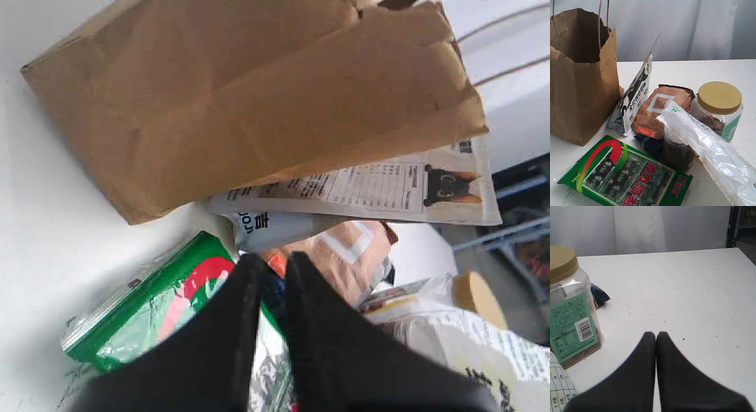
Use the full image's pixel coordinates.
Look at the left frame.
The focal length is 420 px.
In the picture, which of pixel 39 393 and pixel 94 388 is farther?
pixel 39 393

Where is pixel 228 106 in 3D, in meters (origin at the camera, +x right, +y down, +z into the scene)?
(-0.023, -0.042, 0.218)

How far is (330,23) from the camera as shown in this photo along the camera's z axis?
172 millimetres

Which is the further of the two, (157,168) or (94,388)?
(157,168)

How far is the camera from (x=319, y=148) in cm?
20.6

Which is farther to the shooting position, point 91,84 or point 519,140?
point 519,140

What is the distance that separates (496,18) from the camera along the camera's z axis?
0.760 m

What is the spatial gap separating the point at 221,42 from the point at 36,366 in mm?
210

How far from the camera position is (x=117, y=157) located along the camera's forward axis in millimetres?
287

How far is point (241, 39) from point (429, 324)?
0.938 feet

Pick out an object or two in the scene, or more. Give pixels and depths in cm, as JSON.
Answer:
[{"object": "green seaweed snack bag", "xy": [155, 300], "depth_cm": 28.8}]

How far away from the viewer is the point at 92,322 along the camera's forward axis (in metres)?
0.258

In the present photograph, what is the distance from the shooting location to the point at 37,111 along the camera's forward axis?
30.9 centimetres

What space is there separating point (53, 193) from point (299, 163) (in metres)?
0.183

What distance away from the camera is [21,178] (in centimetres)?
28.2

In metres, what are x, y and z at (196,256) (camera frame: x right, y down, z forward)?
(-0.061, 0.056, 0.336)

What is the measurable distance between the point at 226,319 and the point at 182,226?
30.6cm

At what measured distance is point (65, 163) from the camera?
31.0 cm
